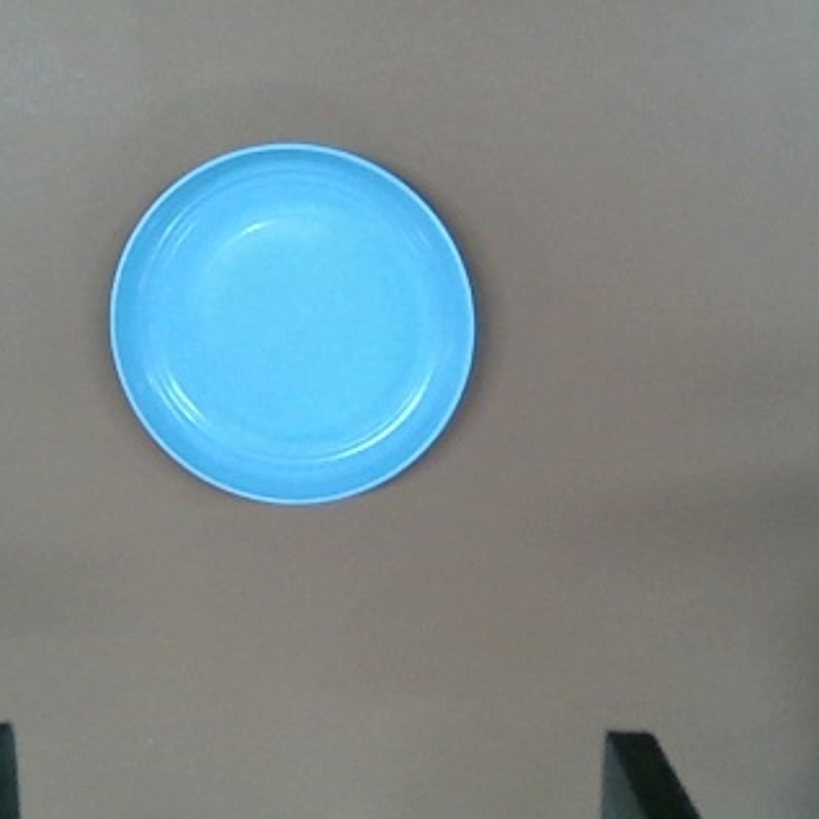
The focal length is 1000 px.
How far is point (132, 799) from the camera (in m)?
0.630
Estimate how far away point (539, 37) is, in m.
0.525
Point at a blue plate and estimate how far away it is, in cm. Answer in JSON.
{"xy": [289, 305], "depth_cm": 55.4}
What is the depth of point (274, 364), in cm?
56.1
